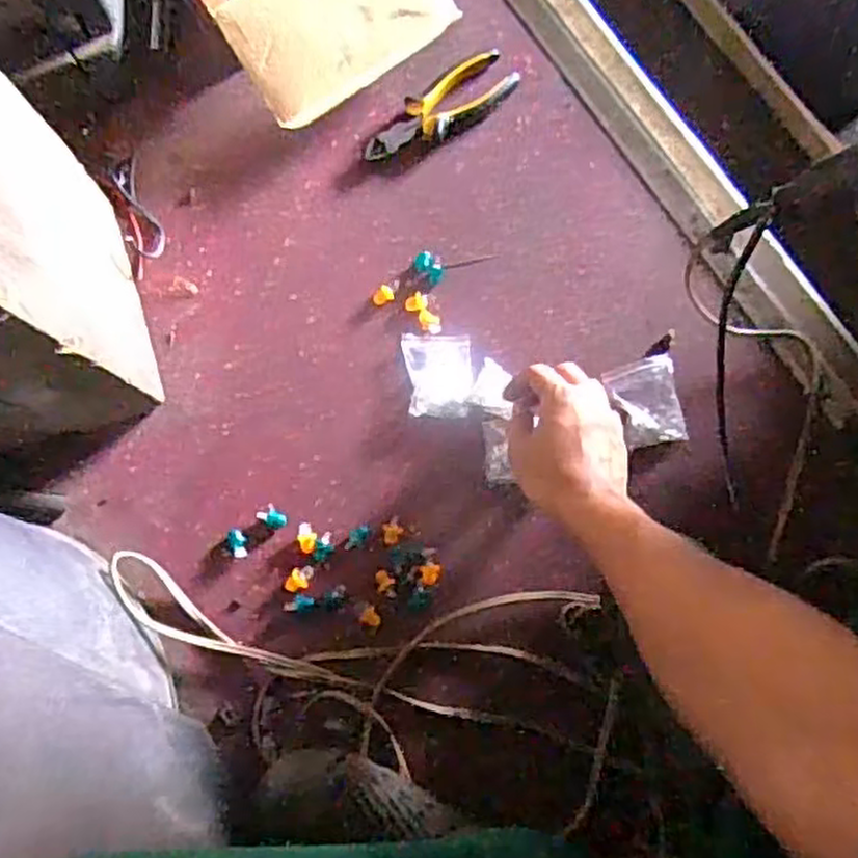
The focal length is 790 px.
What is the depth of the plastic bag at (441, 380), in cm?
67.8
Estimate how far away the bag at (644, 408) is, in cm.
68.9
